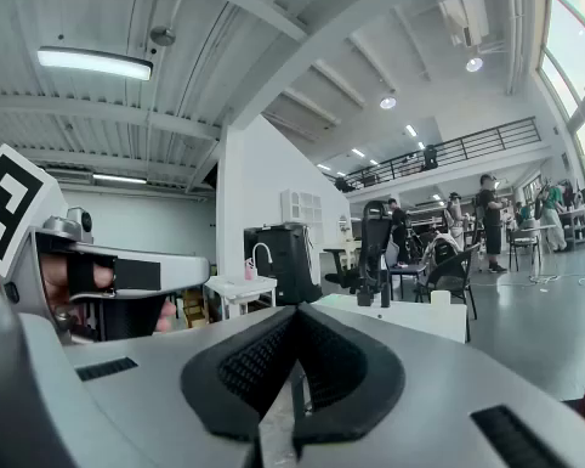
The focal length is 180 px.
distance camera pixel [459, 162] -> 403.3 centimetres.
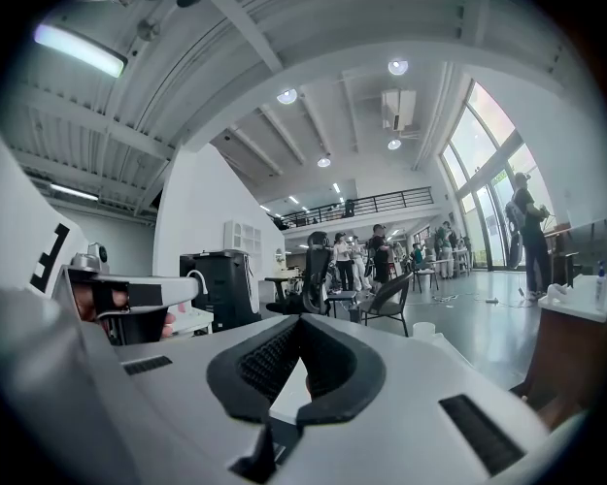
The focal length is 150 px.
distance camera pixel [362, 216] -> 585.6 centimetres.
